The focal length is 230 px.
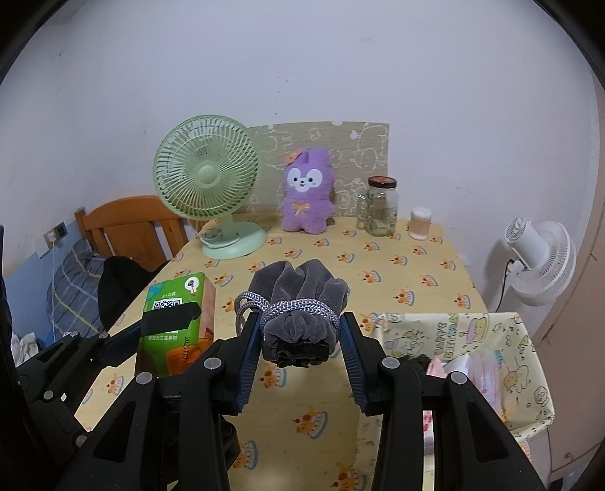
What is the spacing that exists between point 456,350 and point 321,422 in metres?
0.180

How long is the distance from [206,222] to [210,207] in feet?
1.082

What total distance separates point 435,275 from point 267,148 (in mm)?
533

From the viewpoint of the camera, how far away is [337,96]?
1.597ft

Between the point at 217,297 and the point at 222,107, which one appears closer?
the point at 217,297

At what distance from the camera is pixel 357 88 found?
465 millimetres

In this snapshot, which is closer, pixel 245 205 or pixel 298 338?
pixel 298 338

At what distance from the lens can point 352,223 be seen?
24.81 inches

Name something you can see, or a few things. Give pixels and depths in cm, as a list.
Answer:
- grey velvet drawstring pouch [301,305]: 10.2 cm
- patterned fabric storage bin [469,332]: 20.5 cm
- tabletop [424,272]: 42.3 cm

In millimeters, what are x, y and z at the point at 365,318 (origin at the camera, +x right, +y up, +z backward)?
(100, -90, -344)

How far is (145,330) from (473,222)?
0.823 meters

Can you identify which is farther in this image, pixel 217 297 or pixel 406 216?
pixel 406 216

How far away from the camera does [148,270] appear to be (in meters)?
0.909

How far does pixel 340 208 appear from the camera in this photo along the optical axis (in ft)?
2.169

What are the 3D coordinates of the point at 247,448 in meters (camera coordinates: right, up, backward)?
(-0.058, -0.207, -0.188)

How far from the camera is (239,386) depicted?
0.069 meters

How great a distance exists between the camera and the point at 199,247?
22.71 inches

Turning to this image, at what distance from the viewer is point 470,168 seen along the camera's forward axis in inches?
19.96
